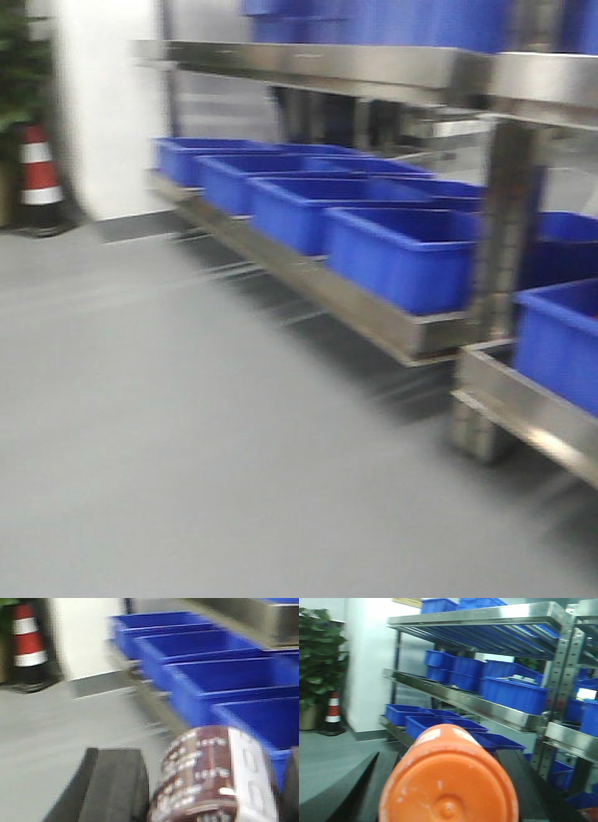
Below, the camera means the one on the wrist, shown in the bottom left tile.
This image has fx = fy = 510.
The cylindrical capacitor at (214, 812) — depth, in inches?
The depth is 3.8 in.
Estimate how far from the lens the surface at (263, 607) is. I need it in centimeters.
About 114.3 cm.
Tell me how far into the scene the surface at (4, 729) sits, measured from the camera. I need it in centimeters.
264.9 cm.
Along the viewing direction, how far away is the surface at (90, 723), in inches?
That's 103.3 in.
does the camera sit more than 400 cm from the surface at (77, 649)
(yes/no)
No
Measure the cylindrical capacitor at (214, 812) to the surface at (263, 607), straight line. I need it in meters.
~1.104 m
